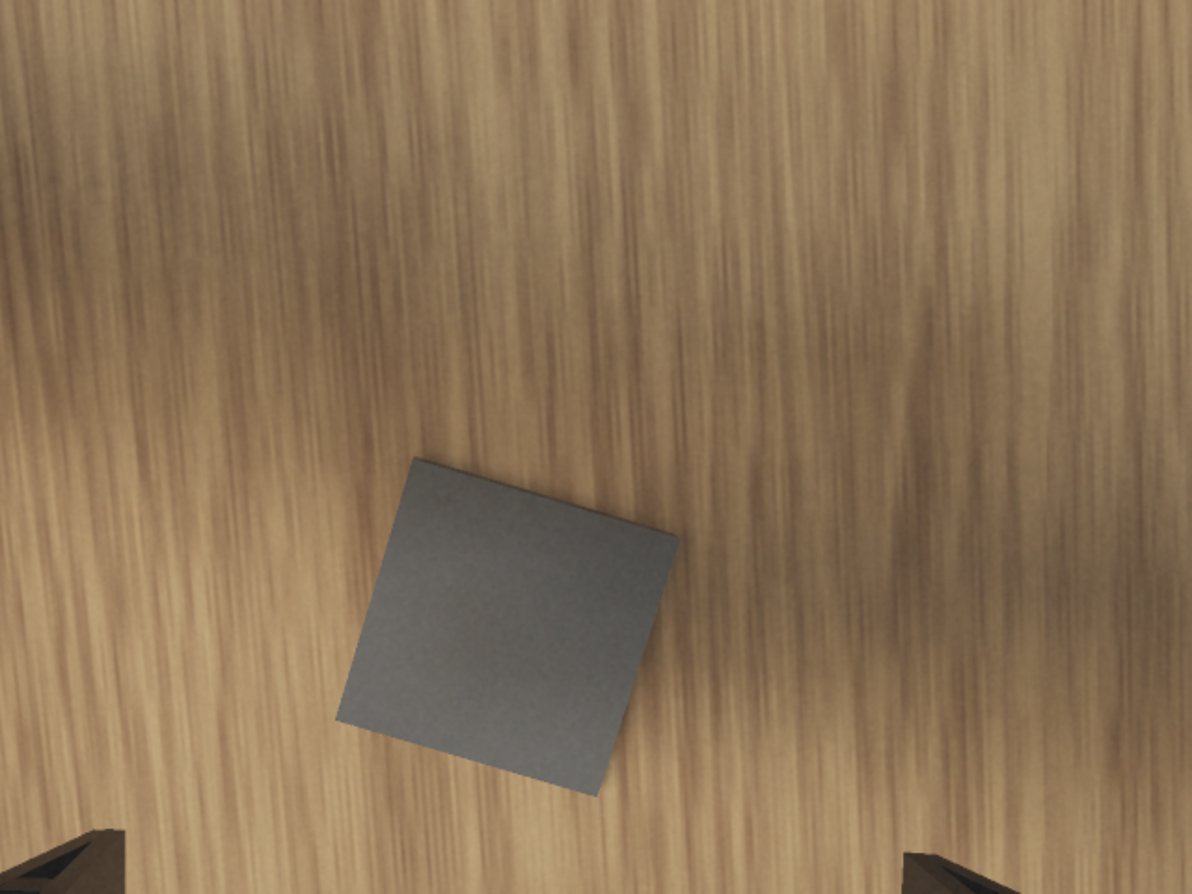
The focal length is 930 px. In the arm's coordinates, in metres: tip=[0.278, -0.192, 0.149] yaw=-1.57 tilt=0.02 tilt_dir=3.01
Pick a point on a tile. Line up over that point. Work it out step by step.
Tile: pixel (507, 626)
Where the gripper would land: (491, 635)
Gap right in the image ~ 0.004 m
Gap up in the image ~ 0.002 m
Image right, in the arm's axes = (cos(yaw), sin(yaw)) = (cos(-1.57), sin(-1.57)) = (0.001, -1.000)
Image up, in the arm's axes = (-sin(yaw), cos(yaw)) = (1.000, 0.001)
Move = gap right * image right + gap up * image up = 0.004 * (0.001, -1.000) + 0.002 * (1.000, 0.001) = (0.002, -0.004) m
Target = tip + move = (0.278, -0.192) + (0.002, -0.004) = (0.280, -0.196) m
Length of the move = sqrt(0.002**2 + (-0.004)**2) = 0.004 m
Lined up already (within 0.02 m)? 0.004 < 0.02, so yes
